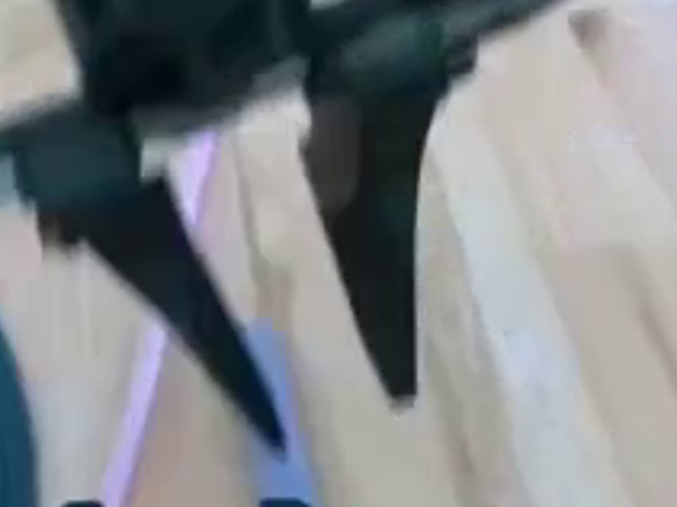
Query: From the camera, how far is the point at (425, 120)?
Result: The point at (425, 120) has a depth from the camera of 249 millimetres.
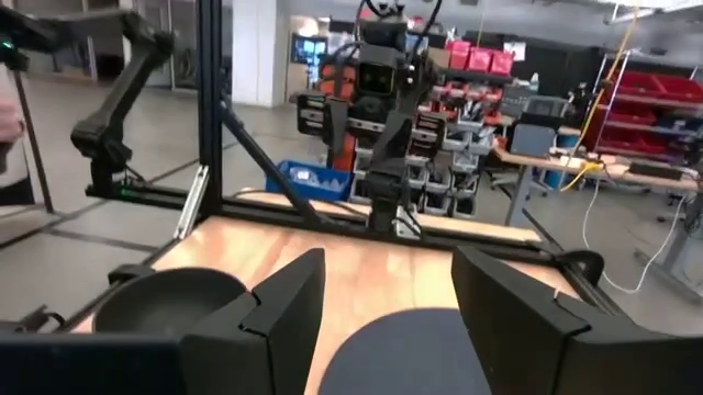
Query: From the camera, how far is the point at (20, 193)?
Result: The point at (20, 193) has a depth from the camera of 2203 millimetres.
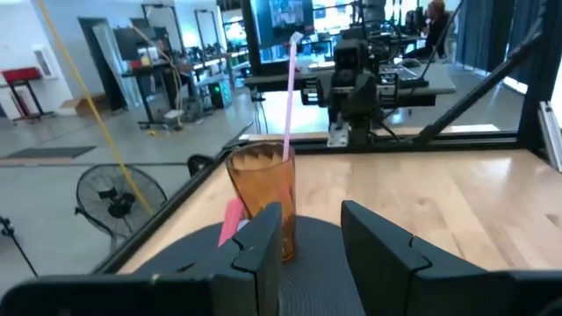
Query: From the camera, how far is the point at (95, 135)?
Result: The point at (95, 135) has a depth from the camera of 4474 millimetres.
